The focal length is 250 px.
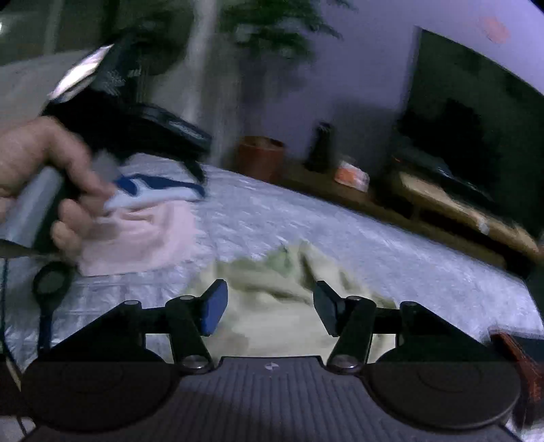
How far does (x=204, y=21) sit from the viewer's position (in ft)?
2.993

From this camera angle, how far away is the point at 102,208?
177mm

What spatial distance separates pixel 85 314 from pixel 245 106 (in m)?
1.524

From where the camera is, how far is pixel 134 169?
572 mm

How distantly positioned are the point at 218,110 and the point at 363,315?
1.274 metres

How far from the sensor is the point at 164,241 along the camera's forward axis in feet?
1.174

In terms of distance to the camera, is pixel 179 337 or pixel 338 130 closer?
pixel 179 337

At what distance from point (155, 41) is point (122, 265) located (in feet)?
3.771

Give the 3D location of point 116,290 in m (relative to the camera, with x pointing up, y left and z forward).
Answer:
(-0.078, 0.197, 0.268)

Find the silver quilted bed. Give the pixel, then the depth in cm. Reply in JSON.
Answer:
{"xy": [357, 238], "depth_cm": 44.9}

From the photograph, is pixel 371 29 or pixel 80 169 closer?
pixel 80 169

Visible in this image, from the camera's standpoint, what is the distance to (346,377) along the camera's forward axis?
49 mm

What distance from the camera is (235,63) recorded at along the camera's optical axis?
1073 millimetres

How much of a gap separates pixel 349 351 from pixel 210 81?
1348 mm

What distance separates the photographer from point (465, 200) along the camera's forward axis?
2.954 ft

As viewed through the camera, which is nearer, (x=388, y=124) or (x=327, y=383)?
(x=327, y=383)

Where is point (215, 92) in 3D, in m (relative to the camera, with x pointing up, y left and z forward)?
(0.683, 0.287, 1.119)

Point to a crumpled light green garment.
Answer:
[292, 288]

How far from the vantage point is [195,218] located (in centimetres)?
43.0
